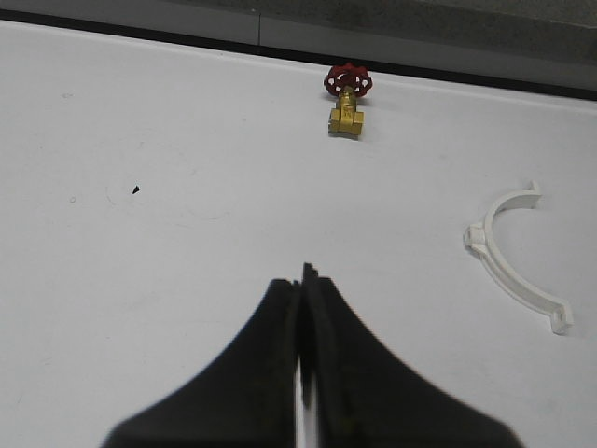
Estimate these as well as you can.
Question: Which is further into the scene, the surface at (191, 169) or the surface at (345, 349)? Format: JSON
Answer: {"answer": "surface at (191, 169)"}

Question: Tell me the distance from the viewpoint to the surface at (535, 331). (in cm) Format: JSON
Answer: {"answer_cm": 36.3}

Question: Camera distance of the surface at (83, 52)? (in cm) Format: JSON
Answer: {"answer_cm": 52.1}

